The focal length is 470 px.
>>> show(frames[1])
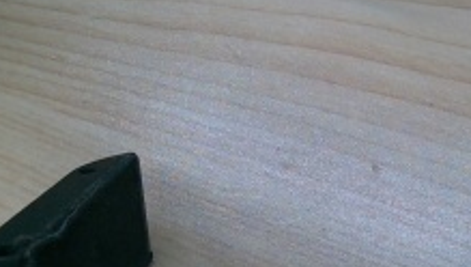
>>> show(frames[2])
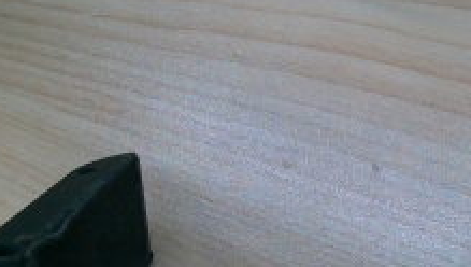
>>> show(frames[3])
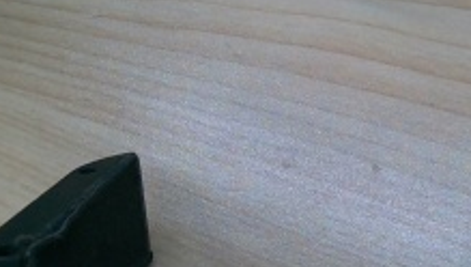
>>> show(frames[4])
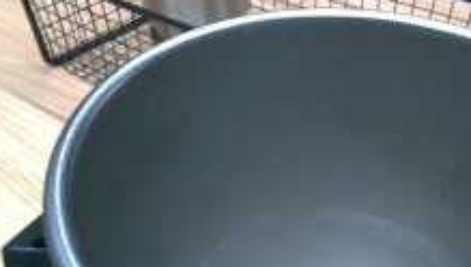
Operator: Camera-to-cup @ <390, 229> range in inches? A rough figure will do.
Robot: approximately 5 inches
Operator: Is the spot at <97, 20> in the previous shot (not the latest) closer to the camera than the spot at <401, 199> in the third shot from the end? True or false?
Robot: false
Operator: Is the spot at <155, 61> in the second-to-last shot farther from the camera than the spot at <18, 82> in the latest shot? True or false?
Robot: false
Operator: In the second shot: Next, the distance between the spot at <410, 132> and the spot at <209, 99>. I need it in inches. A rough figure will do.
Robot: approximately 2 inches
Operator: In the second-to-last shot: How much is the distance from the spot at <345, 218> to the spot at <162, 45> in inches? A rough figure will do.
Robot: approximately 3 inches
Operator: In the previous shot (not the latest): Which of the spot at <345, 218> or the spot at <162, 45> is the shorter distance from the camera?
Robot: the spot at <345, 218>
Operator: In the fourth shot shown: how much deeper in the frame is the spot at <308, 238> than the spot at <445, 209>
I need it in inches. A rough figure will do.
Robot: approximately 1 inch
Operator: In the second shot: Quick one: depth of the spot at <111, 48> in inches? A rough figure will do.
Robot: approximately 5 inches
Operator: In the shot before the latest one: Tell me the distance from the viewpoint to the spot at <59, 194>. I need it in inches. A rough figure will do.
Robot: approximately 3 inches
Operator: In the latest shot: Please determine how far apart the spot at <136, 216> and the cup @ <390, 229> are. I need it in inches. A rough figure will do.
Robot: approximately 3 inches
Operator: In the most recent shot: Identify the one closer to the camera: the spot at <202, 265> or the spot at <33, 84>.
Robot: the spot at <202, 265>
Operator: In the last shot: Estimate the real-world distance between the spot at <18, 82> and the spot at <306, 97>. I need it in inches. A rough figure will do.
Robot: approximately 12 inches
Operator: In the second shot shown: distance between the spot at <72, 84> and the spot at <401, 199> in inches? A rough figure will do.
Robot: approximately 3 inches
